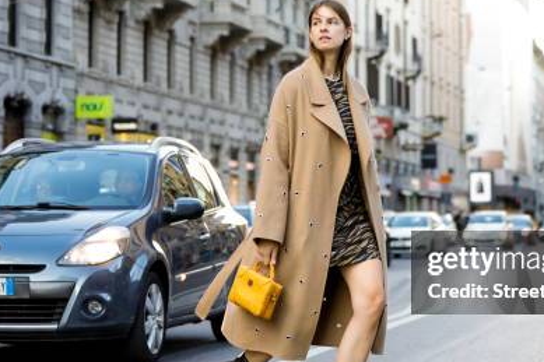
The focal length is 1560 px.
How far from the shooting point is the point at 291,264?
260 inches

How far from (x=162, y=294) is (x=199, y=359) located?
56cm

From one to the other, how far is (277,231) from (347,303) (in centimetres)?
51

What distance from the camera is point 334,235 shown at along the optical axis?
6671 mm

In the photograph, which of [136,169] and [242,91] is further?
[242,91]

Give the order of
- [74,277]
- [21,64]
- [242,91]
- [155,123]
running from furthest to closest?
[242,91] → [155,123] → [21,64] → [74,277]

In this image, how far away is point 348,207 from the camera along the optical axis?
22.0 feet

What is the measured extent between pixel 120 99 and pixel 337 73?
3509 centimetres

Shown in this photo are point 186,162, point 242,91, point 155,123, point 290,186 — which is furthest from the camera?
point 242,91

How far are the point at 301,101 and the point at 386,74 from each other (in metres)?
70.9

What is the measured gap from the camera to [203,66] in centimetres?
4899

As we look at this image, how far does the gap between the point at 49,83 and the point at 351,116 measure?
31037 millimetres

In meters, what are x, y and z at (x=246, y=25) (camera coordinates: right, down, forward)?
(-0.81, -5.00, 50.40)

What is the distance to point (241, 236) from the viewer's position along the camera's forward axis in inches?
530

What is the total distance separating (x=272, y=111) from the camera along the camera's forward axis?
6.66m

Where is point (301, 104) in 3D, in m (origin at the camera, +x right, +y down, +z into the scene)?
(0.13, -0.33, 6.68)

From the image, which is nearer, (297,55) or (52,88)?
(52,88)

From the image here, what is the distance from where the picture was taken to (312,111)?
665 centimetres

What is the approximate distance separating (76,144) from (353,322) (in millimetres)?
6112

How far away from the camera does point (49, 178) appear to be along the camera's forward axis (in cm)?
1187

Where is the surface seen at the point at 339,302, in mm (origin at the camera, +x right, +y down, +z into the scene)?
(291, 528, 6784)

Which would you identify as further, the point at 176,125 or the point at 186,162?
the point at 176,125

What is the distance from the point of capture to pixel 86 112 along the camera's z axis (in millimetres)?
38238
